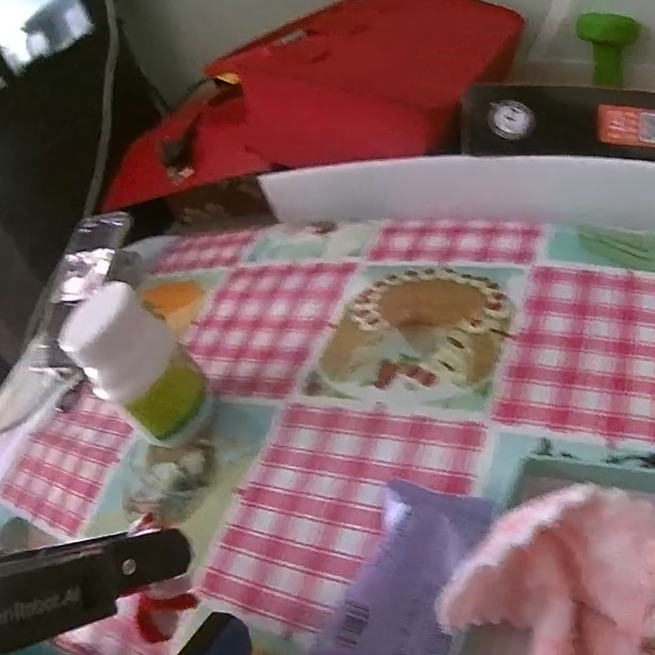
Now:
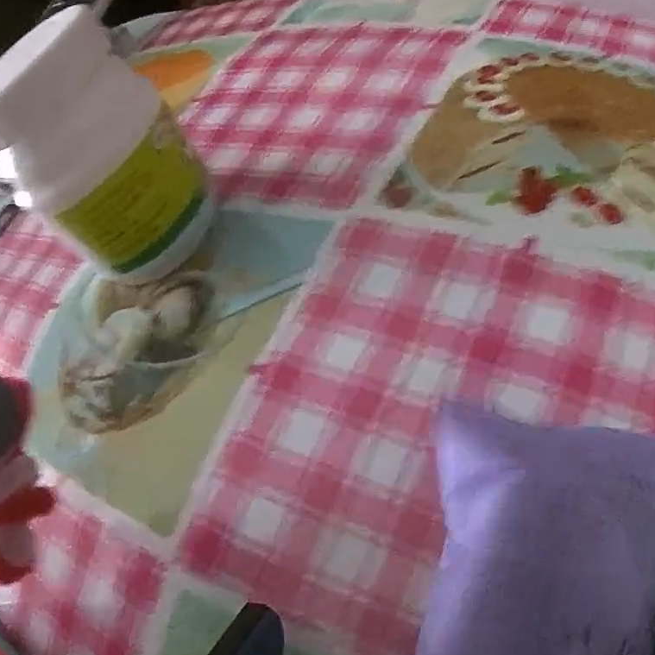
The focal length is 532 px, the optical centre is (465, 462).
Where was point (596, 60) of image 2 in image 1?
[434, 270]
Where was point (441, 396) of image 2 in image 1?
[331, 495]
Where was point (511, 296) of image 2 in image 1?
[368, 438]
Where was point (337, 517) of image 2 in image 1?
[279, 560]
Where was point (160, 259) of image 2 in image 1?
[183, 432]
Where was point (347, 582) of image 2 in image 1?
[284, 592]
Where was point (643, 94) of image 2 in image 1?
[460, 288]
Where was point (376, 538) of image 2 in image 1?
[299, 569]
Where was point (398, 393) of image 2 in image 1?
[309, 495]
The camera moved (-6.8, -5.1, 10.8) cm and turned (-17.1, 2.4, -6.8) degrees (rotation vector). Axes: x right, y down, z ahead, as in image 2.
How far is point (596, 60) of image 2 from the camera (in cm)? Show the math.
Match in image 1: (434, 270)
Lens distortion: too large to triangulate
Estimated depth: about 17.3 cm
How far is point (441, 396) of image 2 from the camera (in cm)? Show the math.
Match in image 1: (331, 495)
Lens distortion: small
With the camera's turn undone = (331, 495) rotated by (17.1, -2.4, 6.8) degrees = (309, 315)
Disparity in x = 309 - 441 = -132 px
Pixels from centre = 309 - 465 = -156 px
Depth = (focal length * move right - pixels from centre * move ahead) / disparity = (532 * (-6.8) - (-156) * 10.8) / (-132) = (-3617.6 - (-1684.8)) / (-132) = -1932.8 / (-132) = 14.6 cm
